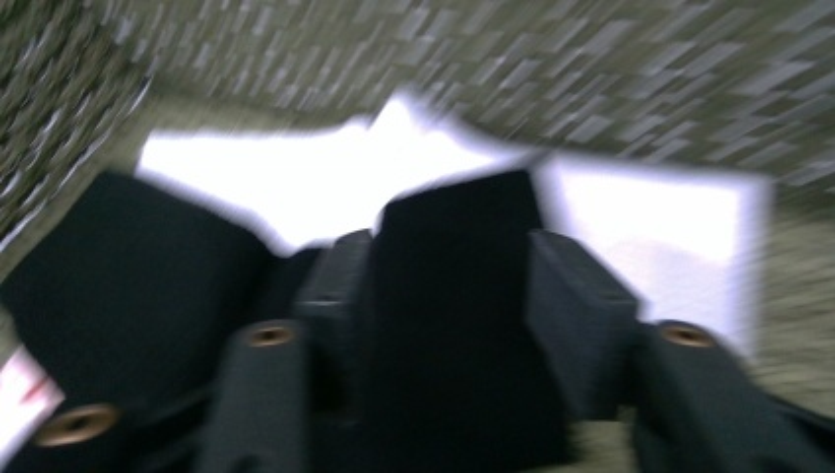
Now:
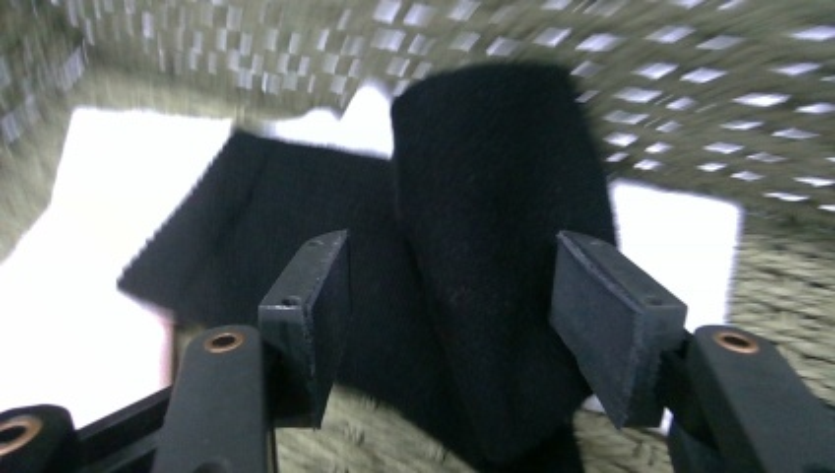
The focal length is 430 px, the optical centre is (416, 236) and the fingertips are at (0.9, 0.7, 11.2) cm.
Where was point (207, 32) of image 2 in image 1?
[256, 55]
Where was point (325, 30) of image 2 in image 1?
[361, 43]
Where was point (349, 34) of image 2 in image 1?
[379, 48]
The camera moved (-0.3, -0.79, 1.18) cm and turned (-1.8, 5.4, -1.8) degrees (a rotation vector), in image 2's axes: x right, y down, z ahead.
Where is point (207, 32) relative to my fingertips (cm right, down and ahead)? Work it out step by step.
Same point in image 1: (256, 55)
Lens distortion: small
Corrected for the turn = (256, 55) rotated by (1.8, -5.4, 1.8) degrees = (212, 25)
Disparity in y = 25 − 32 = -7 px, too small to triangulate
Depth ≈ 16.7 cm
Right of the camera = (x − centre x) × depth ÷ focal length = (207 − 416) × 16.7 ÷ 430 = -8.1 cm
Down from the camera = (y − centre y) × depth ÷ focal length = (32 − 236) × 16.7 ÷ 430 = -7.9 cm
Offset = (right, down, depth) − fingertips = (-8.1, -7.9, 16.7) − (0.9, 0.7, 11.2) = (-9.0, -8.6, 5.5) cm
Between the fingers? no
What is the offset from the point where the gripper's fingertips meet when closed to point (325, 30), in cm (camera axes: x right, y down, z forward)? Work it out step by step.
Same point in image 1: (361, 43)
Lens distortion: small
Corrected for the turn = (361, 43) rotated by (1.8, -5.4, 1.8) degrees = (325, 21)
Disparity in y = 21 − 30 = -9 px, too small to triangulate
Depth ≈ 14.3 cm
Right of the camera = (x − centre x) × depth ÷ focal length = (325 − 416) × 14.3 ÷ 430 = -3.0 cm
Down from the camera = (y − centre y) × depth ÷ focal length = (30 − 236) × 14.3 ÷ 430 = -6.9 cm
Offset = (right, down, depth) − fingertips = (-3.0, -6.9, 14.3) − (0.9, 0.7, 11.2) = (-3.9, -7.6, 3.1) cm
Between the fingers? no
